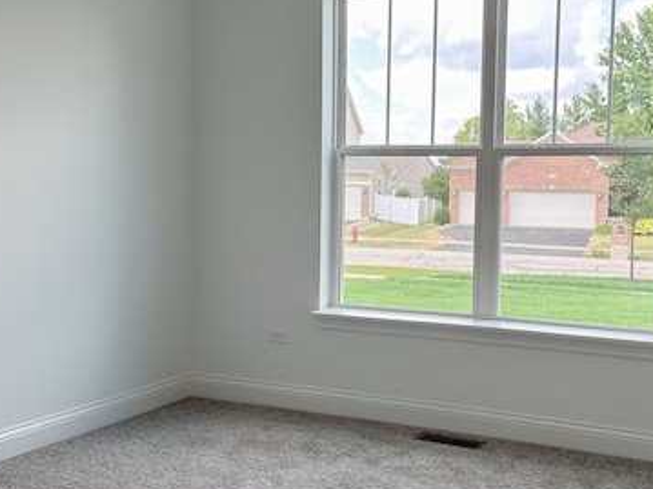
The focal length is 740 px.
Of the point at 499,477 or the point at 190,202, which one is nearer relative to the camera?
the point at 499,477

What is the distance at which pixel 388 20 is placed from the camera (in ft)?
13.7

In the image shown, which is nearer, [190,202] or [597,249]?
[597,249]

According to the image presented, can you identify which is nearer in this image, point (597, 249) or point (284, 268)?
point (597, 249)

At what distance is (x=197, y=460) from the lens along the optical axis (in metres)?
3.56

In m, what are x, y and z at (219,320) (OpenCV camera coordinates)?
(-0.65, 0.47, 4.65)

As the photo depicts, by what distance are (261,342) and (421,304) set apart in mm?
1015

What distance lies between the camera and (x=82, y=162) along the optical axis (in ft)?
13.0

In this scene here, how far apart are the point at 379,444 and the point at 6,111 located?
2359 mm

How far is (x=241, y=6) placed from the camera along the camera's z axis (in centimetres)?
444

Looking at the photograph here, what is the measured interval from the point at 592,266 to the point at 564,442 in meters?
0.89

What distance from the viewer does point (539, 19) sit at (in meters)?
3.72

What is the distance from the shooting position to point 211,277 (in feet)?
15.2

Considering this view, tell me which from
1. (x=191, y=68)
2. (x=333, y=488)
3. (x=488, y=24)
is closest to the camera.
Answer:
(x=333, y=488)

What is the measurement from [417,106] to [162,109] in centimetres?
149

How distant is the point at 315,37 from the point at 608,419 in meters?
2.59

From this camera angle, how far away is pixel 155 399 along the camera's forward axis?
4.47 meters

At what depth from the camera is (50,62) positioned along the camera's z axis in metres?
3.76

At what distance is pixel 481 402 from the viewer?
3849mm

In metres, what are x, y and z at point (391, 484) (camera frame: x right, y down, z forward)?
(0.29, 1.04, 3.21)

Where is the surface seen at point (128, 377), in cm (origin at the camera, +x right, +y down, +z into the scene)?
(-109, 74, 431)

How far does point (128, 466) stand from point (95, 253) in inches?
45.7

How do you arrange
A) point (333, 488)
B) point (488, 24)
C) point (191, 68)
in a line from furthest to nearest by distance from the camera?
1. point (191, 68)
2. point (488, 24)
3. point (333, 488)
